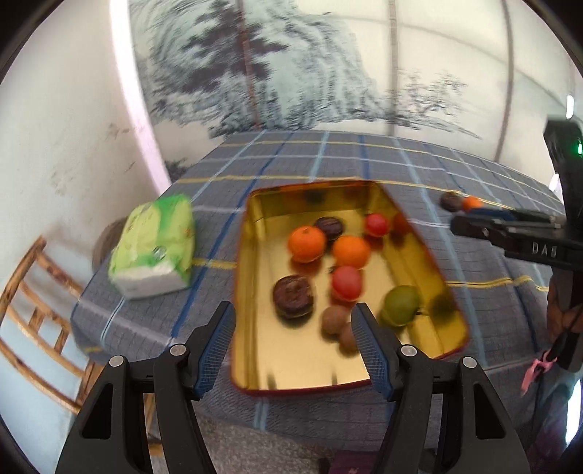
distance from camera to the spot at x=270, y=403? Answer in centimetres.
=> 14.7
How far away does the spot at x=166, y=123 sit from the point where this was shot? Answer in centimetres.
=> 72.7
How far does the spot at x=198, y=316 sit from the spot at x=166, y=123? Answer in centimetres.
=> 89.7
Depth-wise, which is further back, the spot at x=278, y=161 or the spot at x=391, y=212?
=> spot at x=278, y=161
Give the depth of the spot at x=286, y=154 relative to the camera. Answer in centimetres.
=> 49.3
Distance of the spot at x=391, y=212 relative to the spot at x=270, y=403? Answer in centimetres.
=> 24.1
